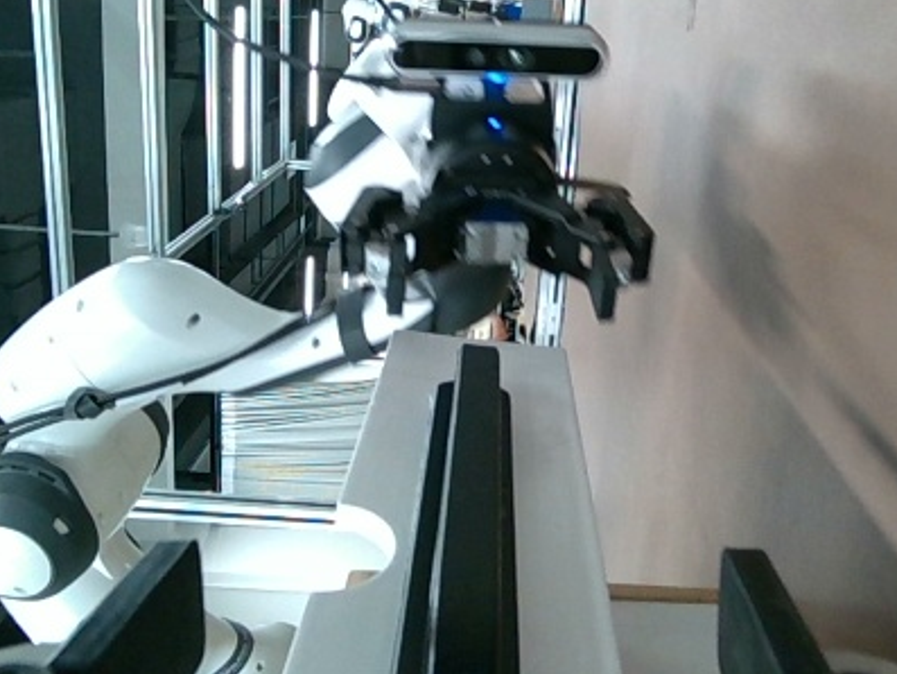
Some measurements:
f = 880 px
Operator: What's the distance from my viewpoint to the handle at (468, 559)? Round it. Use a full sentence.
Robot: The handle at (468, 559) lies at roughly 21 cm from the camera.
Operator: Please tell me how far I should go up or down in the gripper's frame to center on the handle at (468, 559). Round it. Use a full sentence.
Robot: The TCP, moving up or down in the gripper frame to center on the handle at (468, 559), needs to go 2 cm down.
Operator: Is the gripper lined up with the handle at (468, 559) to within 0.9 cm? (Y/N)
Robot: N
